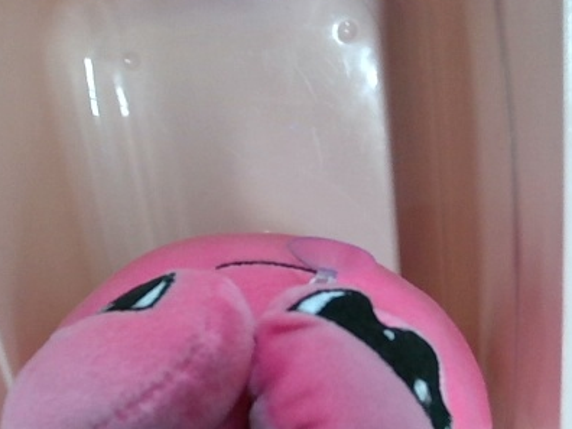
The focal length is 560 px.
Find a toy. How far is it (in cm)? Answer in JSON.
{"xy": [254, 351], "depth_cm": 14.8}
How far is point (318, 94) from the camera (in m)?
0.295
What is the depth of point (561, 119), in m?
0.172
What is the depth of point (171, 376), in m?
0.131
